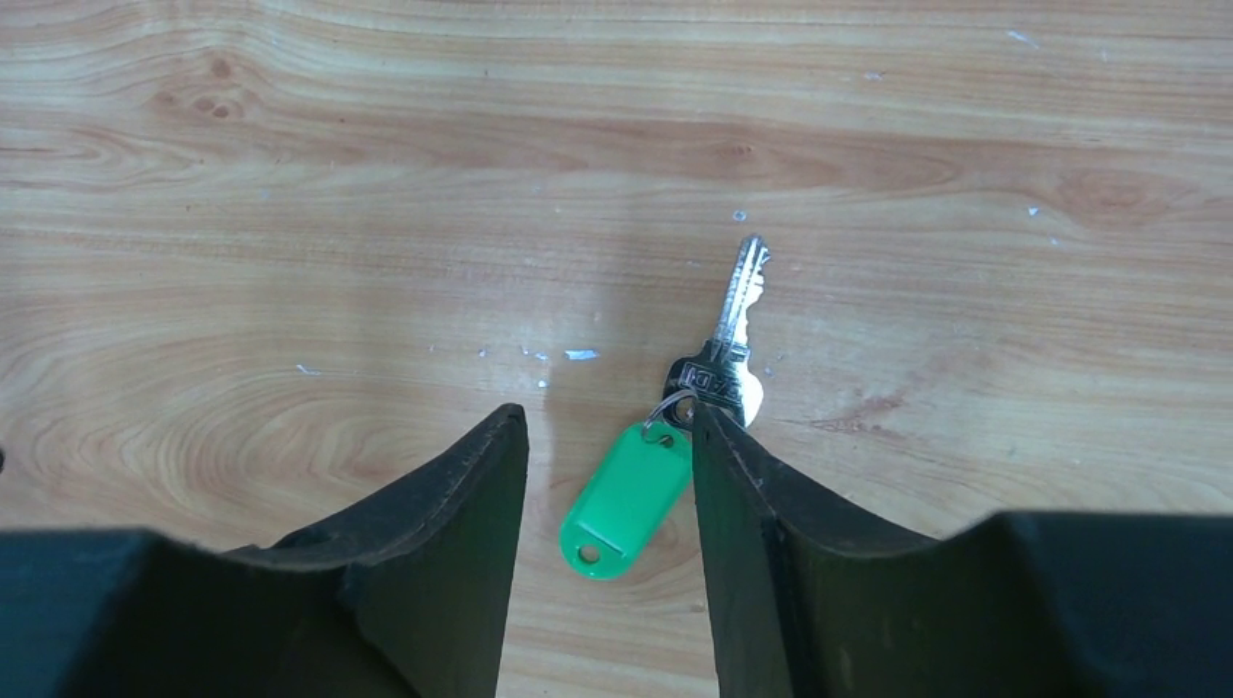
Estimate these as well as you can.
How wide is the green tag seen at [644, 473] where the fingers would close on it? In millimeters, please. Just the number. 22
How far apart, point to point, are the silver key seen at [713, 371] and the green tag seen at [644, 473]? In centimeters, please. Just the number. 3.2
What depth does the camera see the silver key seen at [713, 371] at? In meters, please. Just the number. 0.160
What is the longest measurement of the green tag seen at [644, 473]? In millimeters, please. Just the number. 48
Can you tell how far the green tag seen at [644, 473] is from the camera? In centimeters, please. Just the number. 16.3
